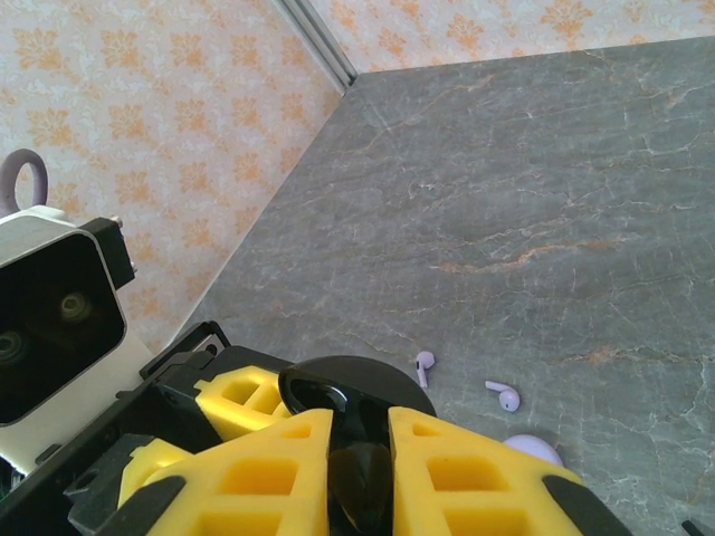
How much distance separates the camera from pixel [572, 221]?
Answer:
40 cm
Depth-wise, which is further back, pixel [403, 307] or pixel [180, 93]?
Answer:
pixel [180, 93]
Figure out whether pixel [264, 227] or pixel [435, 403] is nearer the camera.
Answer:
pixel [435, 403]
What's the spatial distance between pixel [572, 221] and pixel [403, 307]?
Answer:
18 cm
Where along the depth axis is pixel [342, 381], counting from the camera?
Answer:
11 cm
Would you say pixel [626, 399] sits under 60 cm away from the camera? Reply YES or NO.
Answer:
YES
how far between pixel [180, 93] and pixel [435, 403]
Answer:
59 cm
